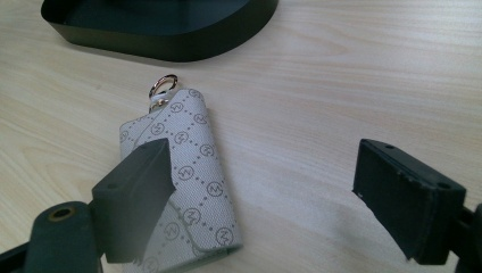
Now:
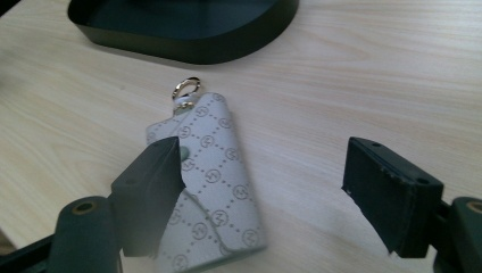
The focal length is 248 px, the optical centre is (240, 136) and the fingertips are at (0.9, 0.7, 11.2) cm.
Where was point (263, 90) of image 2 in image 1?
[241, 86]
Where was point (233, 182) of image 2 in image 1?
[207, 179]
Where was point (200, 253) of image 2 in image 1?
[172, 254]
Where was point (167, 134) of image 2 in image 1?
[140, 132]
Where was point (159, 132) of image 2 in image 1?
[133, 130]
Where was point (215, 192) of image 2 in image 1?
[188, 190]
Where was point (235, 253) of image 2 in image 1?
[209, 253]
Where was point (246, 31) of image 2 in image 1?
[224, 26]
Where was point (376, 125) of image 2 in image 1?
[355, 118]
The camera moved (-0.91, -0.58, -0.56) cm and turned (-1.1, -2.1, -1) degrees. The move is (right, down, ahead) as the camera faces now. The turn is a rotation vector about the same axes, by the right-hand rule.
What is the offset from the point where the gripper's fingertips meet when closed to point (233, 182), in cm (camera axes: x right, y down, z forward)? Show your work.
Match in image 1: (207, 179)
Lens distortion: small
Corrected for the turn = (207, 179) rotated by (1.1, 2.1, 1) degrees = (216, 173)
Shift in x = 216 - 233 = -17 px
Pixels from centre = 216 - 240 = -24 px
Depth = (focal length * move right - pixels from centre * move ahead) / shift = (248 * (-0.91) - (-24) * (-0.56)) / (-17) = (-225.68 - 13.44) / (-17) = -239.12 / (-17) = 14.1 cm
Right of the camera = (x - centre x) * depth / focal length = (233 - 240) * 14.1 / 248 = -0.4 cm
Down from the camera = (y - centre y) * depth / focal length = (182 - 136) * 14.1 / 248 = 2.6 cm
Offset = (right, down, depth) - fingertips = (-0.4, 2.6, 14.1) - (0.9, 0.7, 11.2) = (-1.3, 1.9, 2.9) cm
Is that point where the fingertips would close? no
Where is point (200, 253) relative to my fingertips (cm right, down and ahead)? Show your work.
Match in image 1: (172, 254)
Lens distortion: small
Corrected for the turn = (172, 254) rotated by (1.1, 2.1, 1) degrees = (180, 246)
Shift in x = 180 - 200 = -20 px
Pixels from centre = 180 - 240 = -60 px
Depth = (focal length * move right - pixels from centre * move ahead) / shift = (248 * (-0.91) - (-60) * (-0.56)) / (-20) = (-225.68 - 33.6) / (-20) = -259.28 / (-20) = 13.0 cm
Right of the camera = (x - centre x) * depth / focal length = (200 - 240) * 13.0 / 248 = -2.1 cm
Down from the camera = (y - centre y) * depth / focal length = (253 - 136) * 13.0 / 248 = 6.1 cm
Offset = (right, down, depth) - fingertips = (-2.1, 6.1, 13.0) - (0.9, 0.7, 11.2) = (-3.0, 5.4, 1.8) cm
Is that point where the fingertips would close? no
